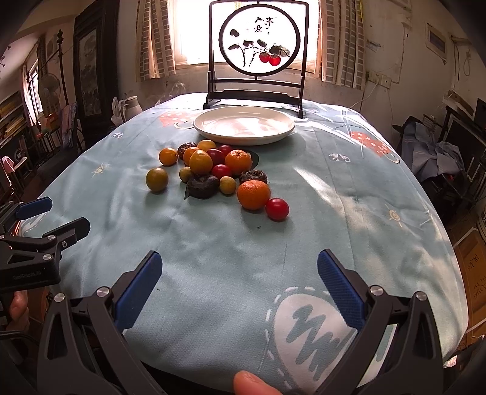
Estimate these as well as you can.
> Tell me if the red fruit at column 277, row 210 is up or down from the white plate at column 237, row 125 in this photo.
Down.
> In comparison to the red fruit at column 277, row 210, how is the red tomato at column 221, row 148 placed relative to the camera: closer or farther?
Farther.
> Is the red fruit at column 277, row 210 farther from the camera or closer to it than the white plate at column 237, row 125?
Closer.
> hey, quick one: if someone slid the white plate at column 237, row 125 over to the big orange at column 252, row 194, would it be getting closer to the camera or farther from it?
Closer.
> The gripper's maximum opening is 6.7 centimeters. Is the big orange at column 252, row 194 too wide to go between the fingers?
No.
